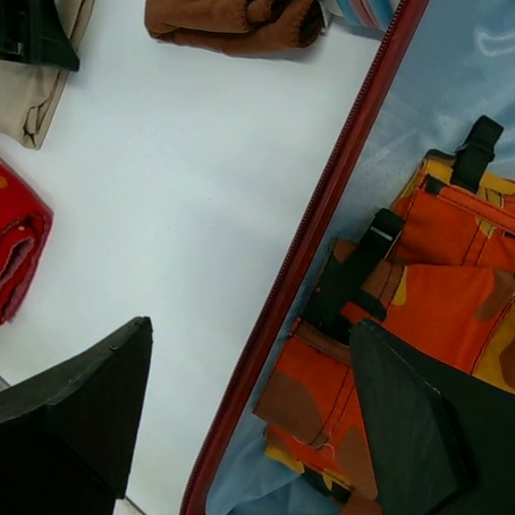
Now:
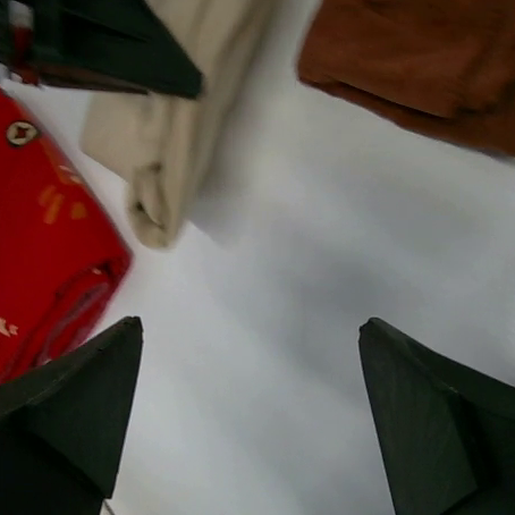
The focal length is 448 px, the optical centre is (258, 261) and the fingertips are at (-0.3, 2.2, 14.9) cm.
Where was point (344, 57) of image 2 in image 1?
[171, 5]
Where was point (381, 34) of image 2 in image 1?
out of view
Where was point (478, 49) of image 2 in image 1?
out of view
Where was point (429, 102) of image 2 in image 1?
[231, 23]
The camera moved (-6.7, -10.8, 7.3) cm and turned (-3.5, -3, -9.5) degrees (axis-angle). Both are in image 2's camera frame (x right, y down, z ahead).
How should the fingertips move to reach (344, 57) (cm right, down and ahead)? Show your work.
Same point in image 1: (171, 5)
Lens distortion: small
Corrected for the turn = (171, 5) rotated by (3.5, 3, 9.5) degrees = (239, -40)
Parallax in x = 239 - 344 = -105 px
Pixels from centre = 239 - 258 = -19 px
Depth = (focal length · move right - pixels from centre · move ahead) / parallax = (448 · (-6.7) - (-19) · 7.3) / (-105) = (-3001.6 - (-138.7)) / (-105) = -2862.9 / (-105) = 27.3 cm
Right of the camera = (x - centre x) · depth / focal length = (344 - 258) · 27.3 / 448 = 5.2 cm
Down from the camera = (y - centre y) · depth / focal length = (57 - 261) · 27.3 / 448 = -12.4 cm
Offset = (right, down, depth) - fingertips = (5.2, -12.4, 27.3) - (-0.3, 2.2, 14.9) = (5.5, -14.6, 12.4) cm
Would closing now pinch that exact spot? no
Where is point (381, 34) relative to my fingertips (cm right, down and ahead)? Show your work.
Same point in image 1: out of view, so can't triangulate
Depth by eye ≈ 26.1 cm
Right of the camera ≈ 7.2 cm
Down from the camera ≈ -13.4 cm
Offset = (right, down, depth) - fingertips = (7.2, -13.4, 26.1) - (-0.3, 2.2, 14.9) = (7.5, -15.6, 11.2) cm
Would closing now pinch that exact spot? no
